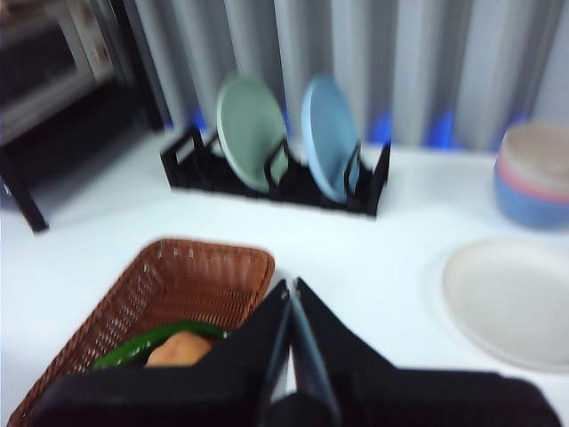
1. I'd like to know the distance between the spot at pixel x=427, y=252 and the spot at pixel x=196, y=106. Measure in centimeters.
The estimated distance from the spot at pixel x=196, y=106 to the spot at pixel x=427, y=252 is 63.8 cm.
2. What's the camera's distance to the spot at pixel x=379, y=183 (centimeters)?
Along the camera's viewing axis, the spot at pixel x=379, y=183 is 63.6 cm out.
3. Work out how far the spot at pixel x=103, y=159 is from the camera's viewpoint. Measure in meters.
The spot at pixel x=103, y=159 is at a depth of 0.887 m.
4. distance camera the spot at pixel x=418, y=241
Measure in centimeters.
The estimated depth of the spot at pixel x=418, y=241 from the camera is 61.0 cm.
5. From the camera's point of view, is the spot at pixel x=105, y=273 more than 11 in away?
yep
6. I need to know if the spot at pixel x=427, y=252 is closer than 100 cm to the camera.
yep
